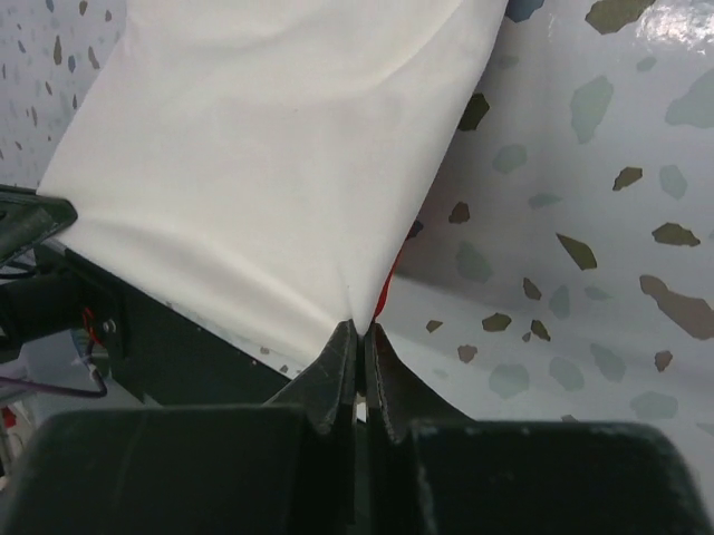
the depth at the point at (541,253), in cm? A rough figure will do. 18 cm
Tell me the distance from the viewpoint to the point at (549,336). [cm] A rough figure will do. 18 cm
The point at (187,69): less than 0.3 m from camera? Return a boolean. True
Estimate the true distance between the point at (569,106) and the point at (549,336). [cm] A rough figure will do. 9 cm
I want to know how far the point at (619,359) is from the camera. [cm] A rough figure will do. 17 cm
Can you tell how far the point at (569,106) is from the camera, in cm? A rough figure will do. 16 cm
